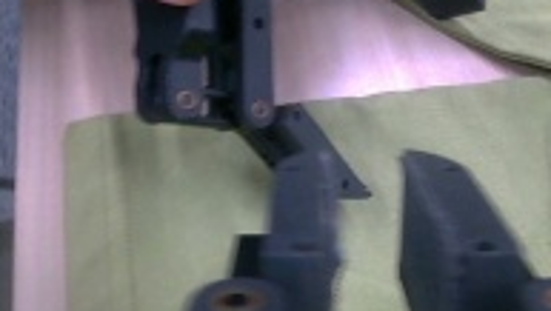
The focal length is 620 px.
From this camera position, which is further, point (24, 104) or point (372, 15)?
point (372, 15)

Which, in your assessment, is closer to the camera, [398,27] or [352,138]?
[352,138]

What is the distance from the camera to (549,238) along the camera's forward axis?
0.198 metres

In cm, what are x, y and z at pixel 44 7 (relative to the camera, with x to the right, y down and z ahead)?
(-9.0, -5.8, 24.8)

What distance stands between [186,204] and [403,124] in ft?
0.266

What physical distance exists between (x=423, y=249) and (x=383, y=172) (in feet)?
0.396

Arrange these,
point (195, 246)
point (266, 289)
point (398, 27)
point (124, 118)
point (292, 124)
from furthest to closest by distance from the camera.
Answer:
point (398, 27) → point (124, 118) → point (195, 246) → point (292, 124) → point (266, 289)

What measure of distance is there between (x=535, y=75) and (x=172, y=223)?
146mm

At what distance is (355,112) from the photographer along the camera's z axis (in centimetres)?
22.3

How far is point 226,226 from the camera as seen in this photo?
201 millimetres

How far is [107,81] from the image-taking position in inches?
9.10

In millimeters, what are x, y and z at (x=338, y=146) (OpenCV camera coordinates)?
(22, -3, 216)

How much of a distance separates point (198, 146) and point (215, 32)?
59mm

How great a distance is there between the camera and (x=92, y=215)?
20.3 centimetres

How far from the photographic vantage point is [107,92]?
0.229 m

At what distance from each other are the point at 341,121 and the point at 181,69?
0.078 meters

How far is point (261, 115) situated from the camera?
17.1 cm

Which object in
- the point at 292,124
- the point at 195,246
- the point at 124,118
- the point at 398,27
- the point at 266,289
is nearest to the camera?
the point at 266,289

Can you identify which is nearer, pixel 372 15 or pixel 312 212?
pixel 312 212

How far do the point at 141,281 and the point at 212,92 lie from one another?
6.4 cm

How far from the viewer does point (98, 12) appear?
0.814ft

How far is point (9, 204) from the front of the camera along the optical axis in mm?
958

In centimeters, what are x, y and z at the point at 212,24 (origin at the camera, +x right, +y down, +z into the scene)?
(-1.6, -3.4, 16.3)
